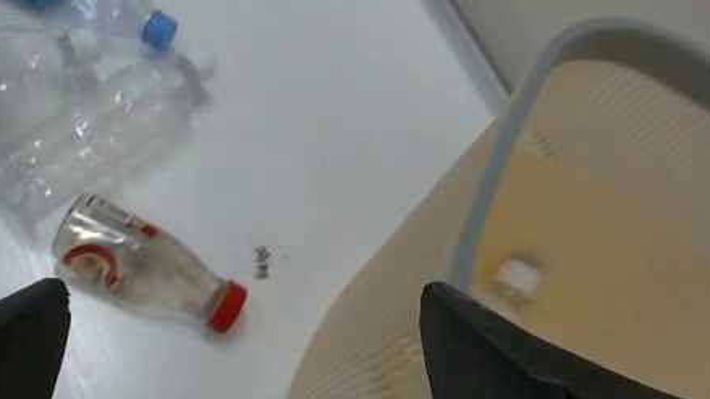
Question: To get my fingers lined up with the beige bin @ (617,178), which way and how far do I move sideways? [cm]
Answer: right 21.8

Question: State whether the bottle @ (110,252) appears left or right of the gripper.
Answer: left

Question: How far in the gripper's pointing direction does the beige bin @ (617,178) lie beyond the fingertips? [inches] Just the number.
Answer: 7.3

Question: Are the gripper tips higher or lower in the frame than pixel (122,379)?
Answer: higher

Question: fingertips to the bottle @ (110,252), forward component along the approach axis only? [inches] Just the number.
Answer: 7.7

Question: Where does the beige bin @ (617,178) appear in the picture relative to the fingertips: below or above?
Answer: above

